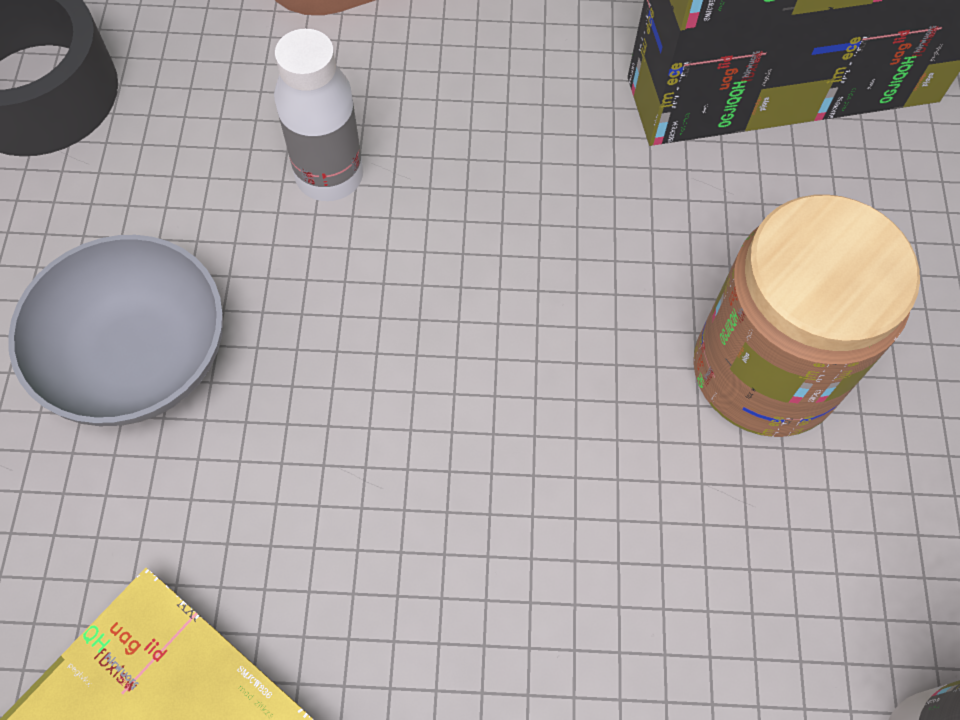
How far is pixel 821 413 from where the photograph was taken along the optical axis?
0.53 m

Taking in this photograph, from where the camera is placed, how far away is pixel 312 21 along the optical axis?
0.68 m

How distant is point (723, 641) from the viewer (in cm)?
51.1

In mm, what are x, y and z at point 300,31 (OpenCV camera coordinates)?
(-94, -172, 534)

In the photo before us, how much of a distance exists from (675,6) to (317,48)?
0.19 meters

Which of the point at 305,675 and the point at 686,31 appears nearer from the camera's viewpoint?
the point at 305,675

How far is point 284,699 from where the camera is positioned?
474 millimetres

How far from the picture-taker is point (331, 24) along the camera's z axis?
67.5cm

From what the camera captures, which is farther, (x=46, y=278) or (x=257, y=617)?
(x=46, y=278)

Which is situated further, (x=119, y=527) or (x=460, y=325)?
(x=460, y=325)

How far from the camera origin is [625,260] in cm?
60.3

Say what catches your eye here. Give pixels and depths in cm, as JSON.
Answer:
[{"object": "bowl", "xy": [116, 330], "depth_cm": 57.4}, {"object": "bottle", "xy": [317, 116], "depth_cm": 54.7}]

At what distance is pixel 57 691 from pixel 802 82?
521 millimetres

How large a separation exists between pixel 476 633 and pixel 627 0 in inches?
16.97

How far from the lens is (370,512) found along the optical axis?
53.6 centimetres

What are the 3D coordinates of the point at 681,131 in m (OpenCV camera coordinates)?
(0.124, -0.141, 0.629)

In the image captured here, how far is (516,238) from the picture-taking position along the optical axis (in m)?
0.61

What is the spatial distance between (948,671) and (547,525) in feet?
0.69
